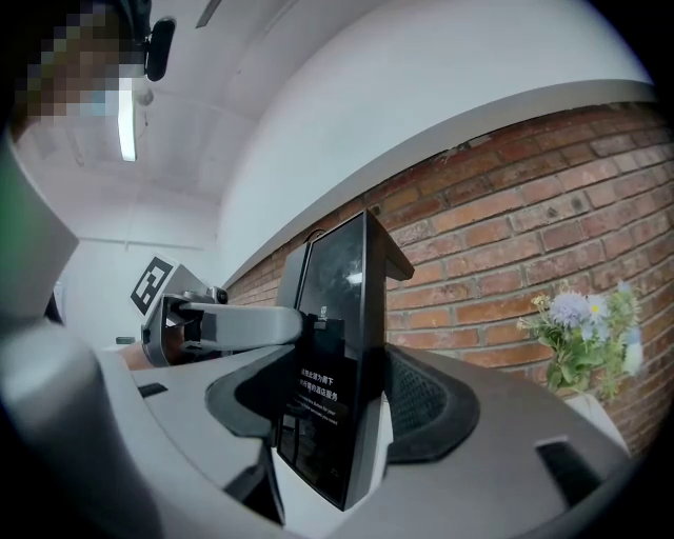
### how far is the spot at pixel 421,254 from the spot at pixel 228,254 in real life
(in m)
1.683 meters

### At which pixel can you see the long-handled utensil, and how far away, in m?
long-handled utensil not visible

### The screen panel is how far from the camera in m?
0.103 meters

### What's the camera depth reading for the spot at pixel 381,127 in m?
0.329 meters

